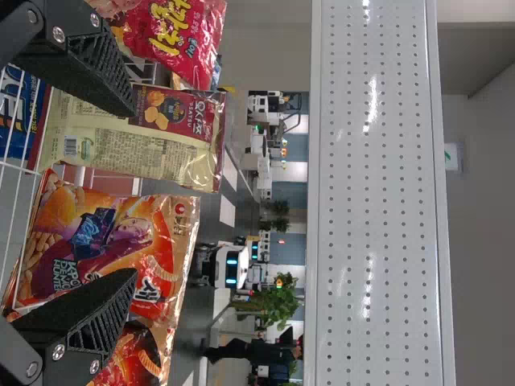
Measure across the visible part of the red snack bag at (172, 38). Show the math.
True size ≈ 14.4 cm
Edge pixels: (122, 30), (218, 46)
Size in pixels = √((218 − 122)² + (46 − 30)²) = 97 px
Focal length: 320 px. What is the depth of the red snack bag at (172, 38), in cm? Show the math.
Distance = focal length × true size / size in pixels = 320 × 14.4 / 97 = 47.5 cm
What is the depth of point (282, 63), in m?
2.212
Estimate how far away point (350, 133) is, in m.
0.464
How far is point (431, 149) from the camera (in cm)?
46.1
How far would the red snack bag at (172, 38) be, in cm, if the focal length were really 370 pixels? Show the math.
Distance = focal length × true size / size in pixels = 370 × 14.4 / 97 = 54.9 cm
